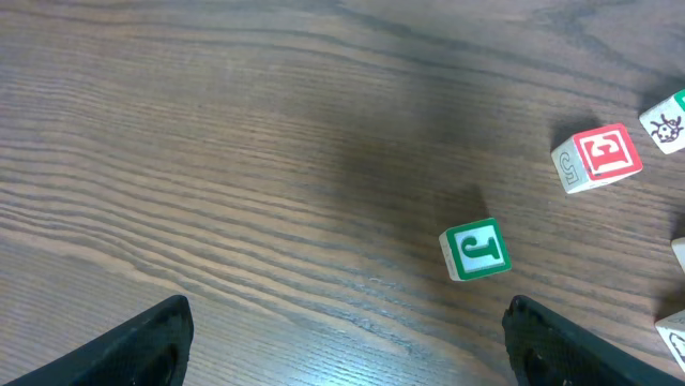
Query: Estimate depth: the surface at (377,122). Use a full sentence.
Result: In this image, the depth of the surface at (377,122) is roughly 252 mm.
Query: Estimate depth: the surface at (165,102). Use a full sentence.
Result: In this image, the depth of the surface at (165,102) is roughly 280 mm.
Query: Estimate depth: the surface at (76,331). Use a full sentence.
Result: In this image, the depth of the surface at (76,331) is roughly 247 mm.
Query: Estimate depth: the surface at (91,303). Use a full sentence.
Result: In this image, the depth of the surface at (91,303) is roughly 250 mm.
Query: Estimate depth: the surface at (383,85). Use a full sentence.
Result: In this image, the depth of the surface at (383,85) is roughly 258 mm.
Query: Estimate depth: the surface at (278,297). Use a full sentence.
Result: In this image, the depth of the surface at (278,297) is roughly 234 mm.
